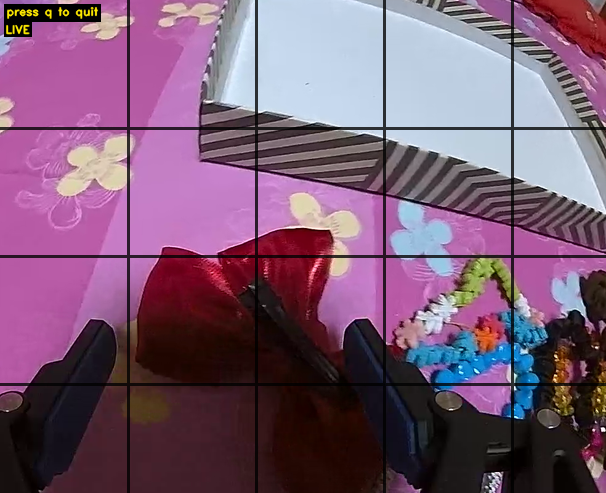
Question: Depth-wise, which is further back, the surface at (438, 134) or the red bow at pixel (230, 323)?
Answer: the surface at (438, 134)

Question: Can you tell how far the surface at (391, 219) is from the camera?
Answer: 17.6 centimeters

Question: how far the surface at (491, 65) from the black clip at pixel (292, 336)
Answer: 31.4 centimeters

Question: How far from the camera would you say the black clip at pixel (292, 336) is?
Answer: 11.8 centimeters

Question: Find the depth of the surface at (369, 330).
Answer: 10.8 centimeters

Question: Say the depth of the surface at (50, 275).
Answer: 12.3 centimeters

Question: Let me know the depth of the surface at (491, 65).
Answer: 29.0 centimeters

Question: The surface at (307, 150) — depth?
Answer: 15.3 centimeters

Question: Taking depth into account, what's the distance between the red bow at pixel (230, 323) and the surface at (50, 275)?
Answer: 7.5 centimeters

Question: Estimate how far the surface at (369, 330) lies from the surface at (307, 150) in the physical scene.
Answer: 7.9 centimeters

